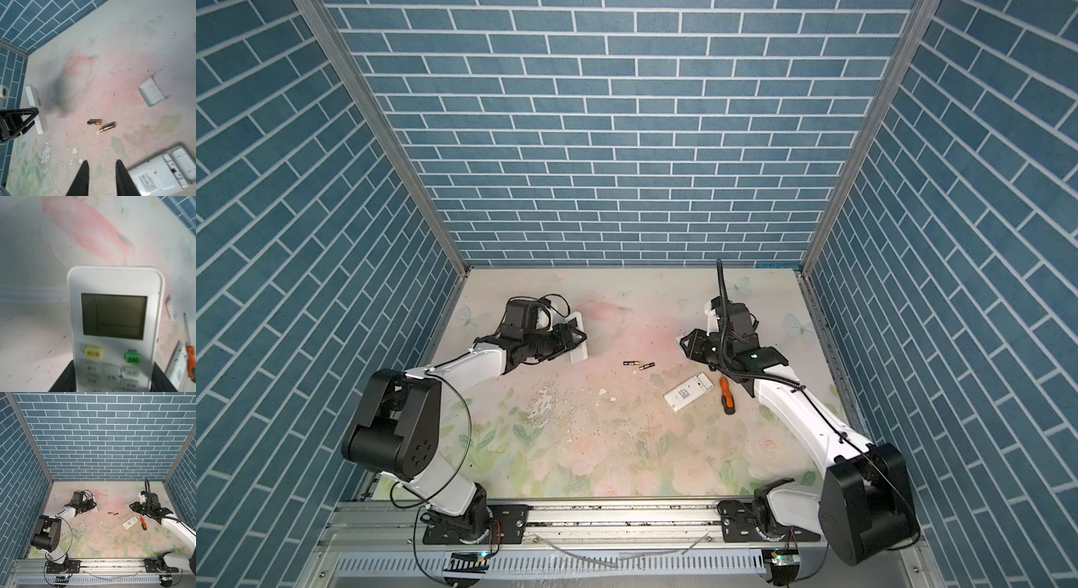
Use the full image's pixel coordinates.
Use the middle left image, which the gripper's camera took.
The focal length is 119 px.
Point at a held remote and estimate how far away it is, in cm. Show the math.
Pixel: (115, 326)
Edges: (72, 329), (158, 329)
Apparent span = 158 - 72 = 86 px
Physical span ≈ 5.2 cm
Distance from the camera = focal length * physical span / apparent span = 119 * 5.2 / 86 = 7.2 cm
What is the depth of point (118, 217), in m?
0.247
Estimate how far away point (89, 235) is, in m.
0.199
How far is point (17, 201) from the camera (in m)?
0.142
